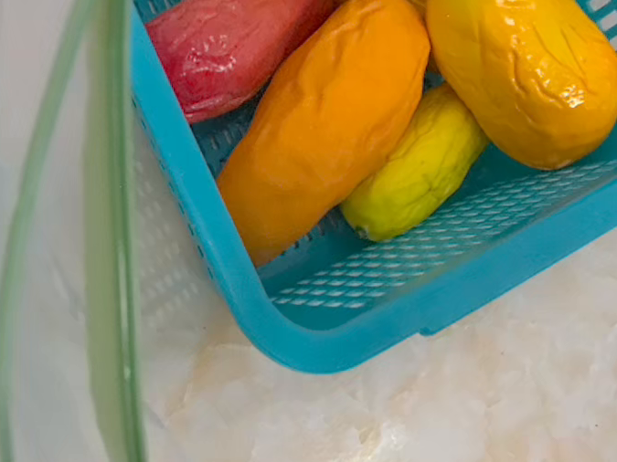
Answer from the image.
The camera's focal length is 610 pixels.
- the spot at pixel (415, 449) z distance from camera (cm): 32
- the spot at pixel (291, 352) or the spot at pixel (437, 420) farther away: spot at pixel (437, 420)
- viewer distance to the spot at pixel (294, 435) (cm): 30
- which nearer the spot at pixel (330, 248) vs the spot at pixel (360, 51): spot at pixel (360, 51)
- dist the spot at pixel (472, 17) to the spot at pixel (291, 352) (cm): 17
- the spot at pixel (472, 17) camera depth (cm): 29
